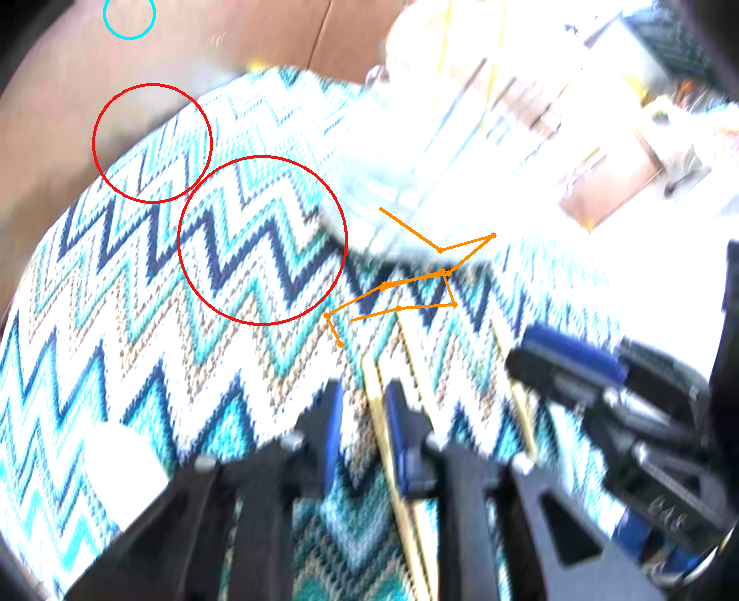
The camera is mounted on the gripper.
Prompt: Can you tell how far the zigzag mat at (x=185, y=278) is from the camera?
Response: 5.1 in

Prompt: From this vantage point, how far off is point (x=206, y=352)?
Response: 4.7 in

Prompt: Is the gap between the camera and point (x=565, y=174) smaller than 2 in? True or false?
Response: False

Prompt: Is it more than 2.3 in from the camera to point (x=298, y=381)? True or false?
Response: True

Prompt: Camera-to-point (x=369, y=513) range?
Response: 4.5 in

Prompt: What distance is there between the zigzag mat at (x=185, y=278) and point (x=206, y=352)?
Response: 1.7 in

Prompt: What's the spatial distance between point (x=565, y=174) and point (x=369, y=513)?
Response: 8.0 in

